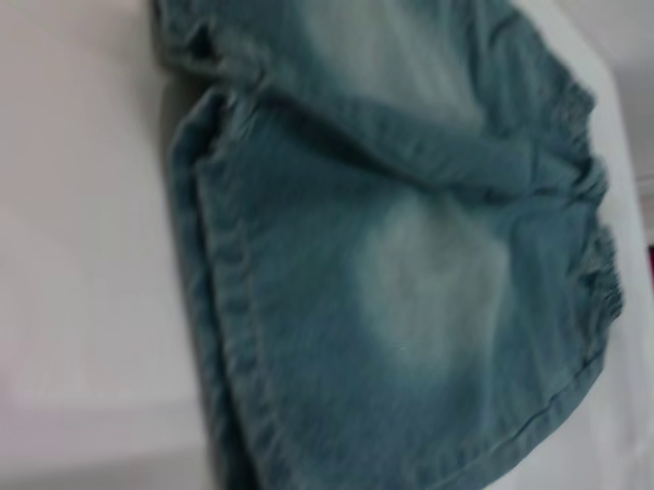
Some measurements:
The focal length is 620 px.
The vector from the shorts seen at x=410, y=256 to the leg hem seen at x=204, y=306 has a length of 12.3 cm.
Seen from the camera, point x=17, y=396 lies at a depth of 15.1 cm.
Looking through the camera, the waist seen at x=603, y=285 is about 53.0 cm away.
